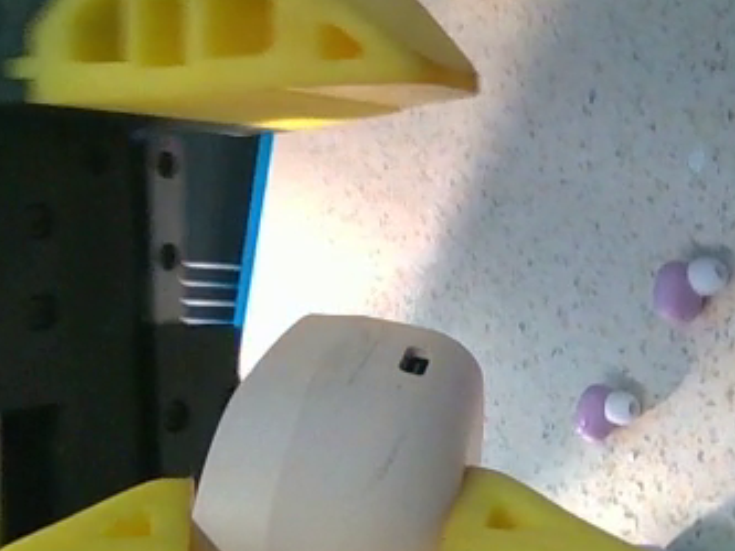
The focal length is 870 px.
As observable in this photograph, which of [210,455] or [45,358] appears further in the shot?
[45,358]

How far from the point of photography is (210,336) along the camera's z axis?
18.0 centimetres

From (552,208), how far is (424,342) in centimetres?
29.1

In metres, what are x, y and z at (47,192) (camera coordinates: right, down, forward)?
(-0.058, -0.015, 0.153)

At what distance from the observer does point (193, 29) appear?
0.11 meters

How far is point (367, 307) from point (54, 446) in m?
0.38

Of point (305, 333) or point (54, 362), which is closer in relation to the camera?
point (305, 333)

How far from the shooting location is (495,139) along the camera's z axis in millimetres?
417

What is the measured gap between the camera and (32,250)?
0.15 m

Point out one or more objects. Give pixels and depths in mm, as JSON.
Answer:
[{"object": "pale pinkish charging case", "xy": [338, 488], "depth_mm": 82}]

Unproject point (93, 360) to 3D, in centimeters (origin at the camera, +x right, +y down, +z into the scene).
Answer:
(-5.2, 1.6, 16.2)

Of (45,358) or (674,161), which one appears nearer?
(45,358)

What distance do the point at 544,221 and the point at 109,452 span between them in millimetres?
257

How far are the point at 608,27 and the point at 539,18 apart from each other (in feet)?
0.16

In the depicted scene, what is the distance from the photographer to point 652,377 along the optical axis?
1.052ft

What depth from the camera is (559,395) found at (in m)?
0.37

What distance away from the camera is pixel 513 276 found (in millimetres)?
400

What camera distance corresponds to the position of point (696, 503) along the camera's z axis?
302 mm
